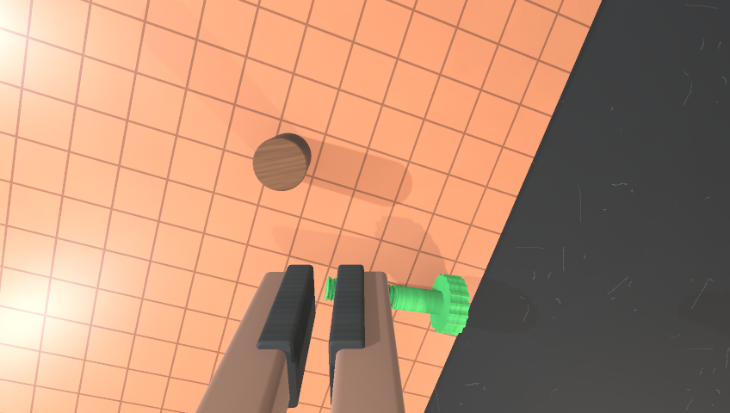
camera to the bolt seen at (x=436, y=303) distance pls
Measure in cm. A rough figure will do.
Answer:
23
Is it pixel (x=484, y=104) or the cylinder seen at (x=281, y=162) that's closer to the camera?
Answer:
cylinder seen at (x=281, y=162)
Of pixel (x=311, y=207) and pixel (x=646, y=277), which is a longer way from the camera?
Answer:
pixel (x=646, y=277)
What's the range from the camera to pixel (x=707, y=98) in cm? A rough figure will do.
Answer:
25
